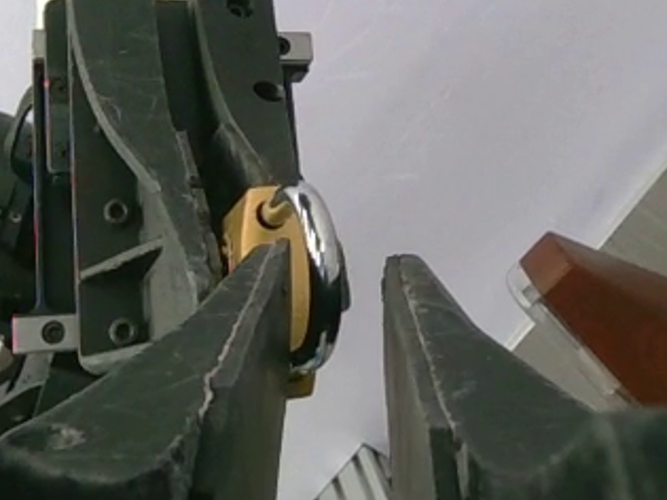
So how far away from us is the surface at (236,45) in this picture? 234 mm
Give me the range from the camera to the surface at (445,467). 68 mm
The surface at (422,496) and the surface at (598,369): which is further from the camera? the surface at (598,369)
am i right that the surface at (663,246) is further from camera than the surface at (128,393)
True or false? true
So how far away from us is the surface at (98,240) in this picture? 229 mm
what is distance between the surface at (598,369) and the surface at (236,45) 335 mm
